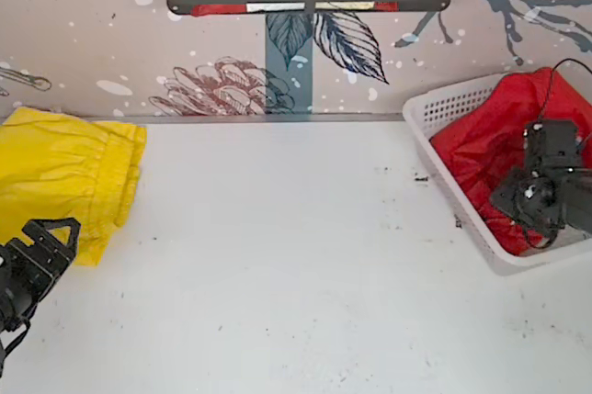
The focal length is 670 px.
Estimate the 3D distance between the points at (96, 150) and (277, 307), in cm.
40.9
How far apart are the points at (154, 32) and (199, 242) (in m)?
0.374
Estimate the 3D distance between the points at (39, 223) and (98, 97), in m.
0.550
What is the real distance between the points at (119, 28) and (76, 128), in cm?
18.8
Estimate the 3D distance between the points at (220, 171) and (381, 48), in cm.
36.4
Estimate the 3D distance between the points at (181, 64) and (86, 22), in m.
0.181
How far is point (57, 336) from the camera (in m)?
0.960
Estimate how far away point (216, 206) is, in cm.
110.0
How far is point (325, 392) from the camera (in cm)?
90.6
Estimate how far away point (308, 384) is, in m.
0.919
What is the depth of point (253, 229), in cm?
108.2
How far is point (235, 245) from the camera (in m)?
1.081
